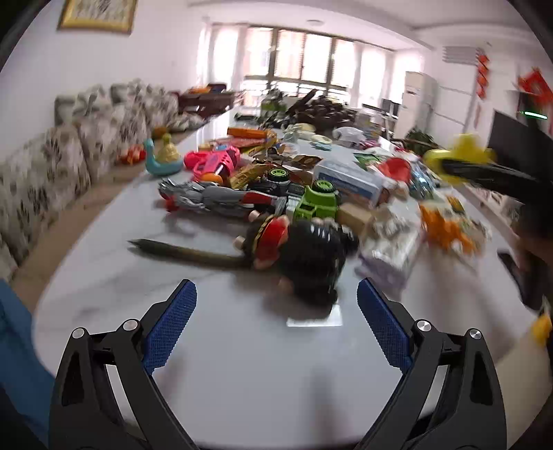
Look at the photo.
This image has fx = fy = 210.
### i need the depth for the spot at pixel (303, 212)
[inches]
8.3 in

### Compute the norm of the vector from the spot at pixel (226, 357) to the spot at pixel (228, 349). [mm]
6 mm

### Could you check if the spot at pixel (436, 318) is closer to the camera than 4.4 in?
no

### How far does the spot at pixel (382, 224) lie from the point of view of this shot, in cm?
21.7 cm

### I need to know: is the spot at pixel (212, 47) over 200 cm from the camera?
yes

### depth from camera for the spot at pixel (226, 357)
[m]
0.120 m

